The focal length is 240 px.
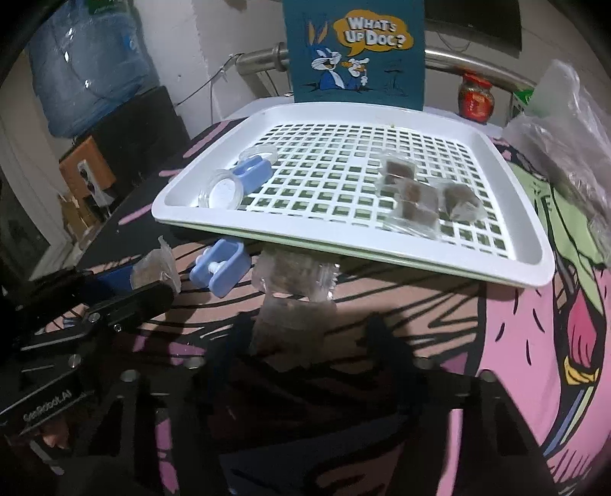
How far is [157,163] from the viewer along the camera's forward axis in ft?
1.298

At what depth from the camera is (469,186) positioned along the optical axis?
177 millimetres

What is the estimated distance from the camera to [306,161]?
0.730 feet

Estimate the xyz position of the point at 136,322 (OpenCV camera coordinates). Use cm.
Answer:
(-8.6, 3.4, 9.2)

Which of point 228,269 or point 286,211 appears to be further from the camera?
point 286,211

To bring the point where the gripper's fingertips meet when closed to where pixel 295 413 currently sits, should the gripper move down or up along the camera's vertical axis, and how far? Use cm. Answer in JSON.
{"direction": "down", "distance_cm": 4.3}

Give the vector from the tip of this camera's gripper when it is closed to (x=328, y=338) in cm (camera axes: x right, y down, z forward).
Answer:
(1.0, 0.9, -0.5)

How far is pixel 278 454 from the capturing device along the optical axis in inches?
3.32

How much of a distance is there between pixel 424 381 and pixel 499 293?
10.7 cm

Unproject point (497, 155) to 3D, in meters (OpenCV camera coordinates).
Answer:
(0.203, -0.107, 0.171)

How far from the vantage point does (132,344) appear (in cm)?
12.8

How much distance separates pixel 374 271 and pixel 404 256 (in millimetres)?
41

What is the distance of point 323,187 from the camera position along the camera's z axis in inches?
7.46

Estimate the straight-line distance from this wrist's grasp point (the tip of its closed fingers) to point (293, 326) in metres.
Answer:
0.010

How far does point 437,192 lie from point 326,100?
37.0cm

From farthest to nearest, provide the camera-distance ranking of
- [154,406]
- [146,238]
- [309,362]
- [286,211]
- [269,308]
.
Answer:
[146,238], [286,211], [269,308], [309,362], [154,406]

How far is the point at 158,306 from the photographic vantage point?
106 millimetres

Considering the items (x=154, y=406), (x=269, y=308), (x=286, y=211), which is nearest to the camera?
(x=154, y=406)

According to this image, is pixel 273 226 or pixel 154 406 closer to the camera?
pixel 154 406

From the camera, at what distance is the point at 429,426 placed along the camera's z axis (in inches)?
1.86

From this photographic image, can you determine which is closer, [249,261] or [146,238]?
[249,261]

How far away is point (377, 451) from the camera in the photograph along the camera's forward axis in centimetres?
8.0

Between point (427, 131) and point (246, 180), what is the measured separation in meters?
0.243

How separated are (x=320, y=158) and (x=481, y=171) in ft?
0.594

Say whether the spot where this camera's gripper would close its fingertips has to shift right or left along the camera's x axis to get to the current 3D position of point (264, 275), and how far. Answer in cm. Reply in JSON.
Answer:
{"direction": "left", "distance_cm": 2.7}

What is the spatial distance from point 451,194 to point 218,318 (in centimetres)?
18.3

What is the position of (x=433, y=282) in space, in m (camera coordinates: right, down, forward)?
(0.081, 0.017, 0.136)
